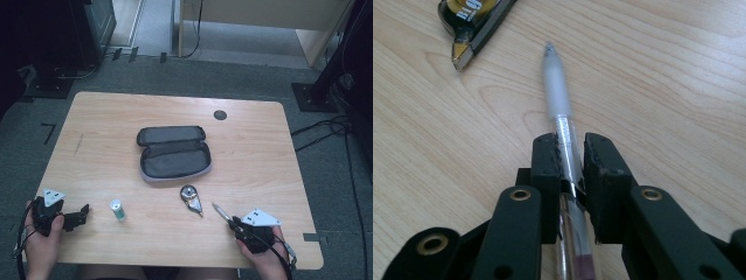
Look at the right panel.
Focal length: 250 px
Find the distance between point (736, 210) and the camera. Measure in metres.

0.108

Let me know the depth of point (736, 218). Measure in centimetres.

10.6

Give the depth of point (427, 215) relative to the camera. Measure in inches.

4.1

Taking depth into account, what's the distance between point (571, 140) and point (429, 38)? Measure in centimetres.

12.2

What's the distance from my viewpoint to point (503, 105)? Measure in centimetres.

13.2

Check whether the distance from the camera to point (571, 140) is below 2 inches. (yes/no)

no

